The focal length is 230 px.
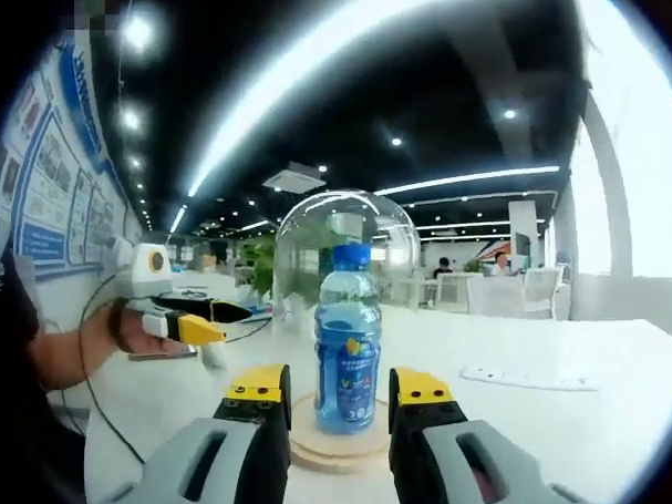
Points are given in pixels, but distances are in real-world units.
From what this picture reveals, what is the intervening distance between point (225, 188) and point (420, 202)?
4.213 meters

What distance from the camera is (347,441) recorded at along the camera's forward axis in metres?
0.189

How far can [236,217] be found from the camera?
210.14 inches

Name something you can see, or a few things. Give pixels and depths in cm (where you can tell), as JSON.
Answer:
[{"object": "dome", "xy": [338, 226]}, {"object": "bottle", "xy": [347, 342], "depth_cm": 20.4}]

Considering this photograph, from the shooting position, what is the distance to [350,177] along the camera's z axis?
162.72 inches

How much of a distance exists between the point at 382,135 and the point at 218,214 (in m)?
4.262

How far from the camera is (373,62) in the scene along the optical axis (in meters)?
1.735

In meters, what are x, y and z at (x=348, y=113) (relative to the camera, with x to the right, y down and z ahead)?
(0.142, -1.717, 2.549)

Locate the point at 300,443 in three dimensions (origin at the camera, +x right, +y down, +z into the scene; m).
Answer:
(-0.038, 0.198, 0.182)

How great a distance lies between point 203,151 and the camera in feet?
10.251

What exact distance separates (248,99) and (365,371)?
295.8 cm

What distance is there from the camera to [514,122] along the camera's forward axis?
198.2 centimetres

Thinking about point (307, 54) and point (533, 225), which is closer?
point (307, 54)

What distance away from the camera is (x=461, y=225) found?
489.2cm

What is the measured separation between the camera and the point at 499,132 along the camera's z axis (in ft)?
7.398

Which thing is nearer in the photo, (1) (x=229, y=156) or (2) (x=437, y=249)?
(1) (x=229, y=156)

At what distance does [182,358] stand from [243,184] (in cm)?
462.1

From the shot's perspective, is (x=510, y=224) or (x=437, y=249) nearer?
(x=510, y=224)
